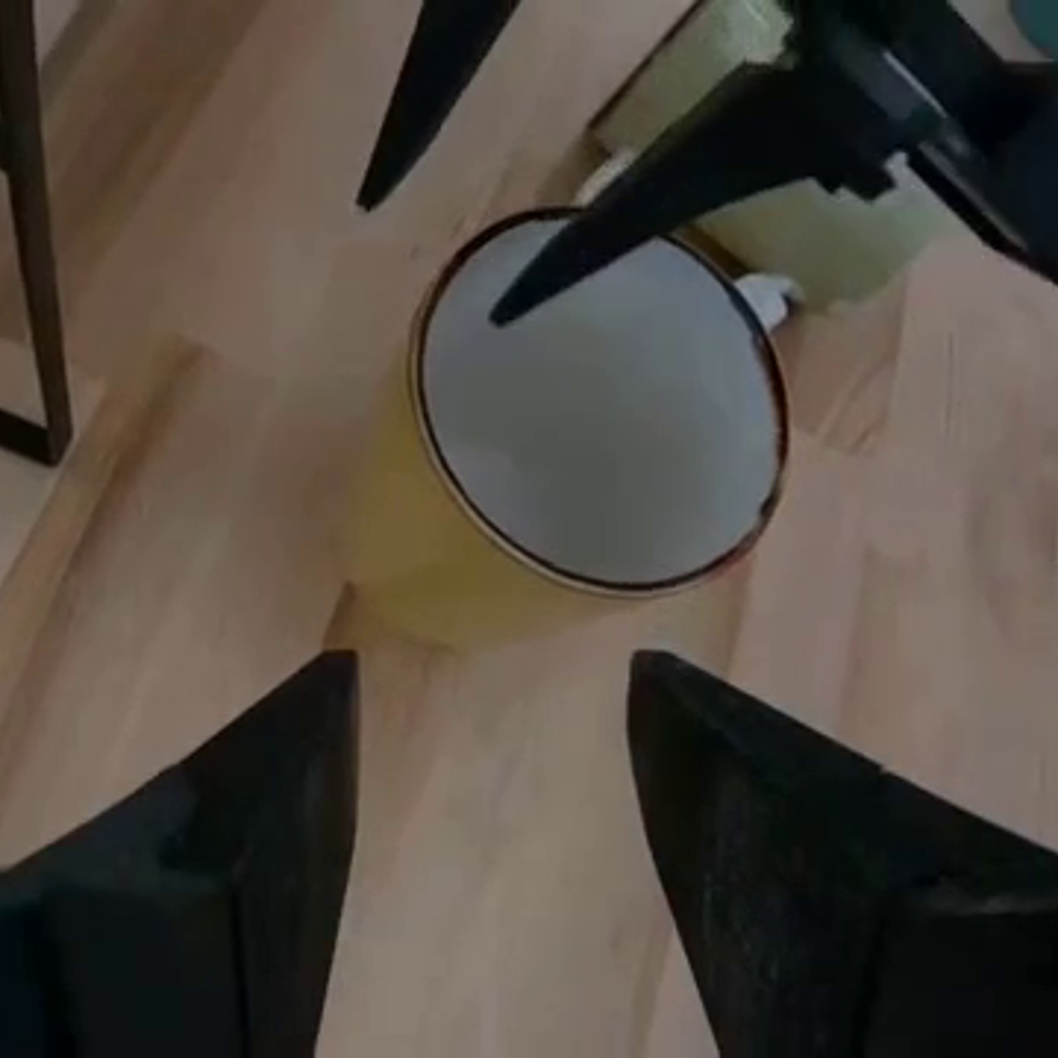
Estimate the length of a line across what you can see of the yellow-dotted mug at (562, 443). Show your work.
True span ≈ 9.1 cm
Edge pixels: (391, 386), (770, 513)
Span in pixels = √((770 − 391)² + (513 − 386)²) = 400 px
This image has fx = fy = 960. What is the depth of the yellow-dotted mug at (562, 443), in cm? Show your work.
Depth = focal length × true span ÷ span in pixels = 960 × 9.1 ÷ 400 = 21.8 cm
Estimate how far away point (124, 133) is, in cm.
33.0
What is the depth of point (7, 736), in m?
0.266
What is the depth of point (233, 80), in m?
0.349
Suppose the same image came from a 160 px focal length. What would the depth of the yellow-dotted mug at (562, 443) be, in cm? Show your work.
Depth = focal length × true span ÷ span in pixels = 160 × 9.1 ÷ 400 = 3.6 cm
